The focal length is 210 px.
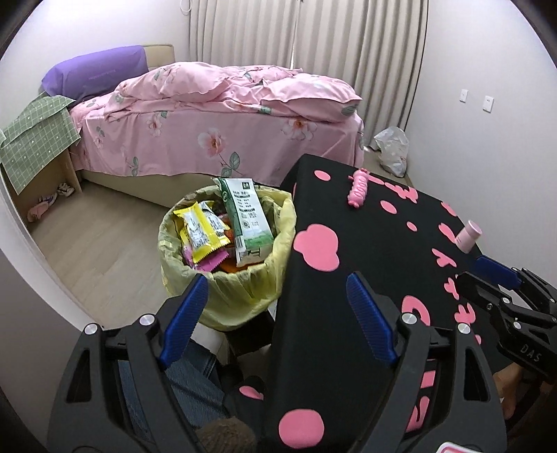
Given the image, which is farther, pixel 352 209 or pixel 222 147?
pixel 222 147

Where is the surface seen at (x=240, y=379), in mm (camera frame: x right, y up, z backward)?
(-65, -282, -303)

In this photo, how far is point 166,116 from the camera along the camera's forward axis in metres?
0.698

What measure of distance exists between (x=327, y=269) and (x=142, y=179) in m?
1.079

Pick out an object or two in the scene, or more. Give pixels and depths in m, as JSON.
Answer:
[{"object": "bed", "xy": [223, 115], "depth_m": 0.647}, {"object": "trash bin", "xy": [181, 265], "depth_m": 0.267}, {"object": "yellow snack wrapper", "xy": [202, 233], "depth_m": 0.310}]

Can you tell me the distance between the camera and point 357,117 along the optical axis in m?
0.685

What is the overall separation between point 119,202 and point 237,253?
1.227 meters

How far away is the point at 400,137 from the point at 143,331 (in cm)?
215.8

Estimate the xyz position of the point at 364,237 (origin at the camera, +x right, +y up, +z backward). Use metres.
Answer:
(0.145, -0.025, -0.332)

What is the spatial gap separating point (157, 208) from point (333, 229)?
1.085 m

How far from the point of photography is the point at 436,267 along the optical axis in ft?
1.008

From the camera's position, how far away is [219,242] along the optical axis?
0.303m

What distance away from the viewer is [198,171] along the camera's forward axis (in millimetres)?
821

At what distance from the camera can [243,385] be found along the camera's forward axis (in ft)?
0.735

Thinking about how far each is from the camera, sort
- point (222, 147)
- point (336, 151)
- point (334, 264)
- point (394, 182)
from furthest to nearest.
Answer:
point (222, 147)
point (336, 151)
point (394, 182)
point (334, 264)

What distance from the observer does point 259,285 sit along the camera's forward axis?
0.284 metres

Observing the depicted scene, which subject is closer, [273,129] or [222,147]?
[273,129]

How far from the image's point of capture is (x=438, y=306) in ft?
0.784
